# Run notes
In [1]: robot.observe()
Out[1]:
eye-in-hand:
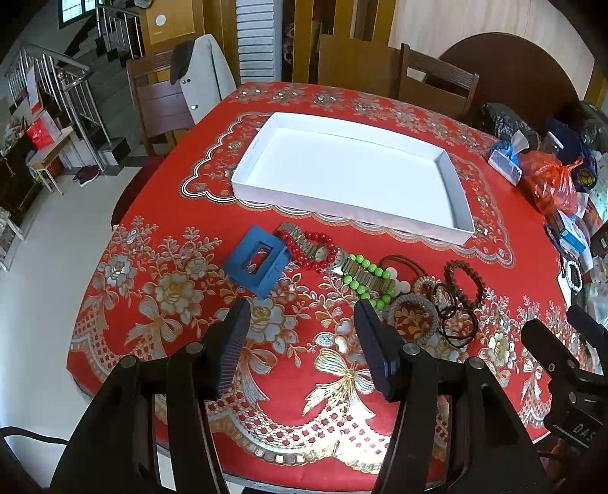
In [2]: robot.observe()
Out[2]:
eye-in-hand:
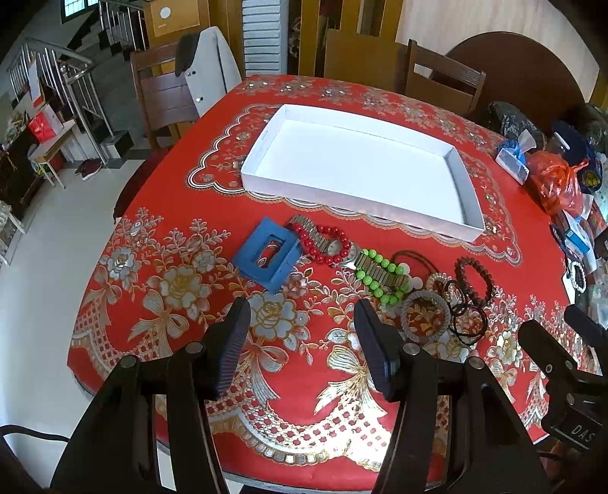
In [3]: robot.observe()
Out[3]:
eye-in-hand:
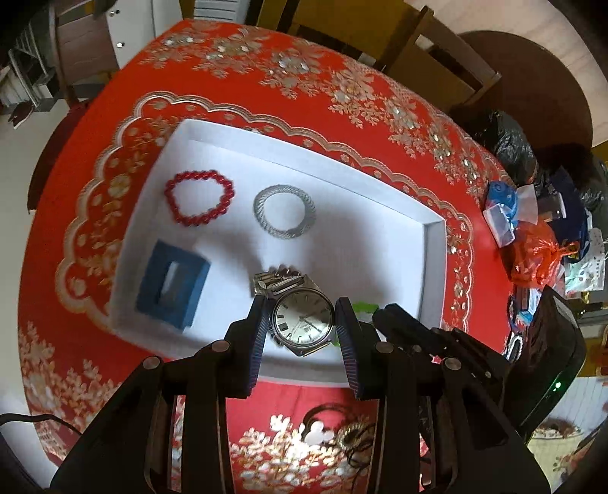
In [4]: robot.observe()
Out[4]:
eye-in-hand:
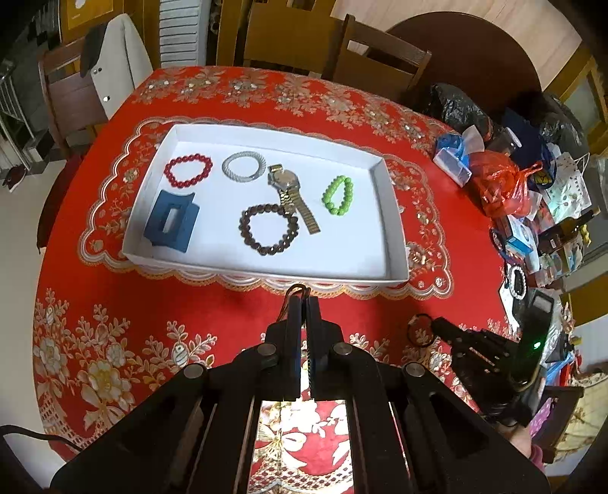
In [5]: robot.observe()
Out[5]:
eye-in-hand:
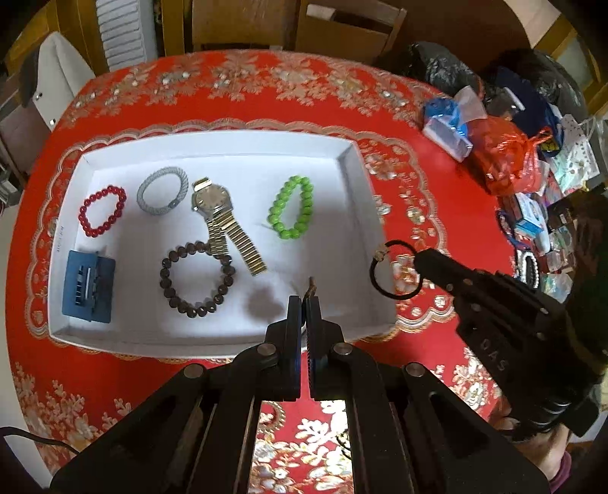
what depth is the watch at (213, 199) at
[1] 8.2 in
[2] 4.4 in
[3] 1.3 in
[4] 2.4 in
1
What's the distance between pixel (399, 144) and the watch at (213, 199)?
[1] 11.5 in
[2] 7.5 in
1
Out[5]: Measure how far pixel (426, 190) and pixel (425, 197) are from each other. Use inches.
0.6 in
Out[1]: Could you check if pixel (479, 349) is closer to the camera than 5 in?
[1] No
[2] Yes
1
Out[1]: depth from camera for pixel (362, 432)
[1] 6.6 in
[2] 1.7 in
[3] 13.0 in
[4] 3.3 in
1
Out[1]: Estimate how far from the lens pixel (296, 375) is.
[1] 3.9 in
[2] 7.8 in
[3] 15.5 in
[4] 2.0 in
2
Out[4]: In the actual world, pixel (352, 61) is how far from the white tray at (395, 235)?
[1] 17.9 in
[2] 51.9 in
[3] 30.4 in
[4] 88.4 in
3
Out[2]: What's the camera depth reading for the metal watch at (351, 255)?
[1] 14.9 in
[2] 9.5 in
2
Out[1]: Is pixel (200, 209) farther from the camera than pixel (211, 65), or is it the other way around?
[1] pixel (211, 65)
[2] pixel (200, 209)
1
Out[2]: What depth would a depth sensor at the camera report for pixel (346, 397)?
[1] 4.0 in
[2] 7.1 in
2
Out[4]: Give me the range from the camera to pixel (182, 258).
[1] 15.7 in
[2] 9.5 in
2
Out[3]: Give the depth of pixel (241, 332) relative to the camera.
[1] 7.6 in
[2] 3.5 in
2
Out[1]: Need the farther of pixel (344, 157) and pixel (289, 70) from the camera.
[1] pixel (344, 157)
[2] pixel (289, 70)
2
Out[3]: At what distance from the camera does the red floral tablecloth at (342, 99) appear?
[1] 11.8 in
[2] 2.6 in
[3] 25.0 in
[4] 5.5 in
1
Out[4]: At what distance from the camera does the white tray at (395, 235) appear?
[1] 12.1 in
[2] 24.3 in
1
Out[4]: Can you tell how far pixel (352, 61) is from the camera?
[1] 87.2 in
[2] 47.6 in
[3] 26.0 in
3
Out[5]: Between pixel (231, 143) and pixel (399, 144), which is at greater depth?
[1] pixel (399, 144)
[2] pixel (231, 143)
1
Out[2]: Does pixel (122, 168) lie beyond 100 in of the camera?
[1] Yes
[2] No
2
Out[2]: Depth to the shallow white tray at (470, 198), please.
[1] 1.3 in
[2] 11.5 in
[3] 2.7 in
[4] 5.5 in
2
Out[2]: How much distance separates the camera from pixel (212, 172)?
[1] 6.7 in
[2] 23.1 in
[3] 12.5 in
3
